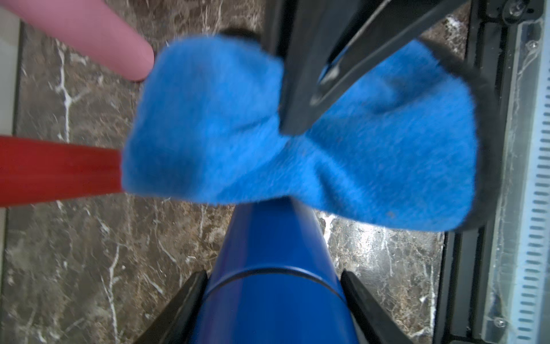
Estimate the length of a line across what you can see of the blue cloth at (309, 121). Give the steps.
Physical span ~ 11.5 cm
Endpoints: (140, 100), (477, 143)
Span in the image = sqrt((477 - 140)**2 + (143 - 100)**2) = 340 px
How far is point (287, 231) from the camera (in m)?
0.088
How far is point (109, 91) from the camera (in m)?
0.317
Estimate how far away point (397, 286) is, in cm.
28.1
